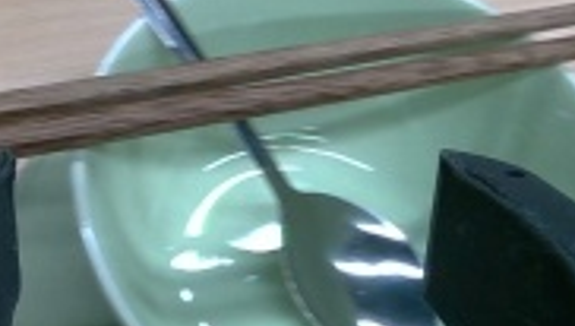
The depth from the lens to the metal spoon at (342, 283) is 0.177 meters.
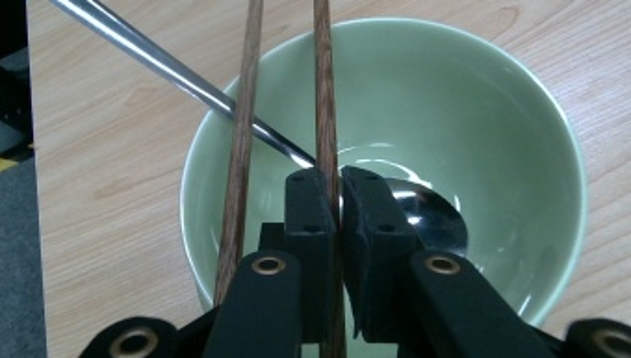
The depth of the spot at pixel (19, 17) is 1.058 meters.
